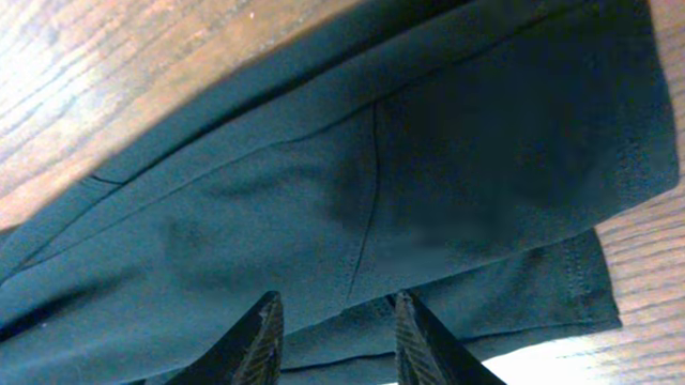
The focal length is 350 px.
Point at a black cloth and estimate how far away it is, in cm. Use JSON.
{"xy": [414, 156], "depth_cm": 12.0}
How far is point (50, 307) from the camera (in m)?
0.197
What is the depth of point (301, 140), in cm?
13.1
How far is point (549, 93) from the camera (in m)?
0.103
